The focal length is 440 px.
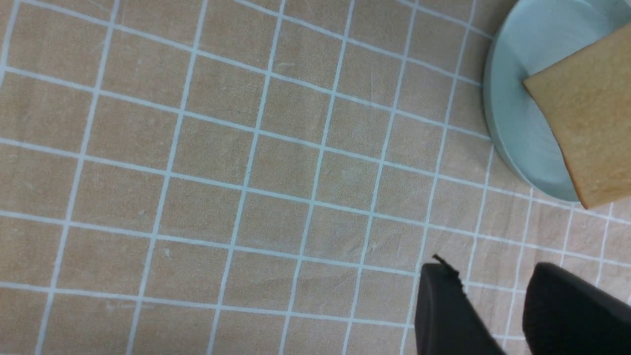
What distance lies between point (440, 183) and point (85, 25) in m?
0.27

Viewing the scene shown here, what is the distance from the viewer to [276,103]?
0.978 feet

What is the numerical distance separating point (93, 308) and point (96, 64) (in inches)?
5.55

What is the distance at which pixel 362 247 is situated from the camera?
0.33m

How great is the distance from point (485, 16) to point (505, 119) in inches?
3.35

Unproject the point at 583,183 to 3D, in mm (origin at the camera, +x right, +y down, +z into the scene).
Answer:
(212, 0, 358)

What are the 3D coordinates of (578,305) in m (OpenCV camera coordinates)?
(0.056, 0.026, 0.096)

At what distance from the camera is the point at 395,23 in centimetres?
33.1

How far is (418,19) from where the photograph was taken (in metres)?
0.34

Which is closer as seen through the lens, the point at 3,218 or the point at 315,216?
the point at 3,218

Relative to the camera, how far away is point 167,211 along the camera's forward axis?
27.5 centimetres

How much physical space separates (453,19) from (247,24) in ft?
0.55

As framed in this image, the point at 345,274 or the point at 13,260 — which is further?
the point at 345,274

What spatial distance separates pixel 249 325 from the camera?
29.9 cm

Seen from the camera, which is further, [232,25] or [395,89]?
[395,89]

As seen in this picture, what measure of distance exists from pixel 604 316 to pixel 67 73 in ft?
0.88

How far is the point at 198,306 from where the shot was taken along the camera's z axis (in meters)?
0.28

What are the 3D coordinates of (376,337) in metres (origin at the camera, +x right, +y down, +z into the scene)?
(0.044, 0.118, 0.339)

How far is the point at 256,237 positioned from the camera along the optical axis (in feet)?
0.98

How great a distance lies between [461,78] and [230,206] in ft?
0.69

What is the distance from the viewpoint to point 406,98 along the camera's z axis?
0.34 metres

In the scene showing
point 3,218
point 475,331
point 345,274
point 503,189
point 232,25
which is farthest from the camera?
point 503,189

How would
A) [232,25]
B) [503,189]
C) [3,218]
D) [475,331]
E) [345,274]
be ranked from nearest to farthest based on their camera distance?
1. [475,331]
2. [3,218]
3. [232,25]
4. [345,274]
5. [503,189]
